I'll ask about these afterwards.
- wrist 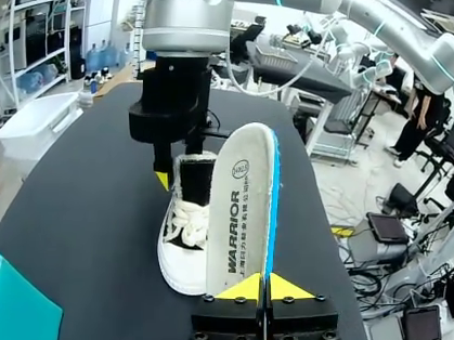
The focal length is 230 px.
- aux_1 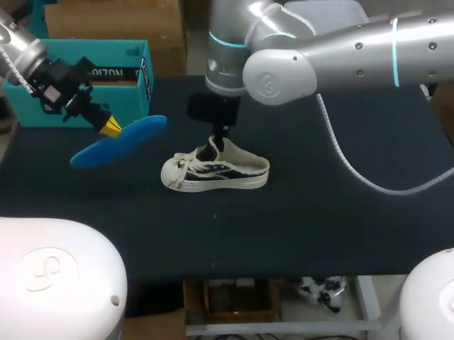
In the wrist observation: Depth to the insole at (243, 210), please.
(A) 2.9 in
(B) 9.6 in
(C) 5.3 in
(C)
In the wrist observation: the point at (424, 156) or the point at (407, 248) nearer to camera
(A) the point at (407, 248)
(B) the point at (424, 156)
(A)
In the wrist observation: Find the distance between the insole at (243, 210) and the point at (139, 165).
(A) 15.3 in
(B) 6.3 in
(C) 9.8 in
(A)
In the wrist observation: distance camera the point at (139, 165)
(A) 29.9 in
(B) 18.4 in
(B)
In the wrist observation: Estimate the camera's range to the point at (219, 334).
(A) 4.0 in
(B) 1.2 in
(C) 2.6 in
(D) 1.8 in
(C)
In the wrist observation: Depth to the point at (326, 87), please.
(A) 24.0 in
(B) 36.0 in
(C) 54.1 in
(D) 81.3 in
(C)
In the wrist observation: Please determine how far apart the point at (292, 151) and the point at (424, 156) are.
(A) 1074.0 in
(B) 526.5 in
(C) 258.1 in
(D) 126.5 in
(D)
